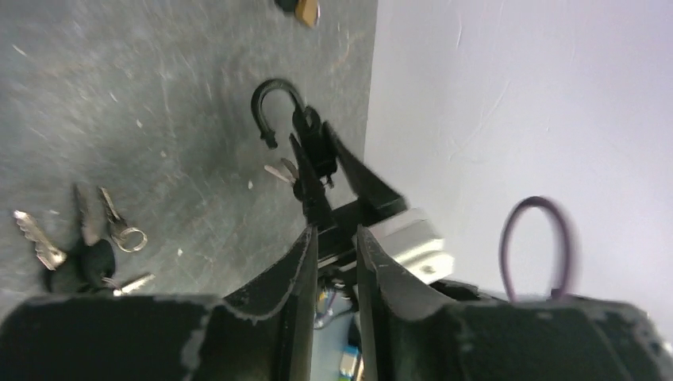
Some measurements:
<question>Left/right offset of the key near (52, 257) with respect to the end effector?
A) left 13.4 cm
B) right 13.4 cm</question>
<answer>A</answer>
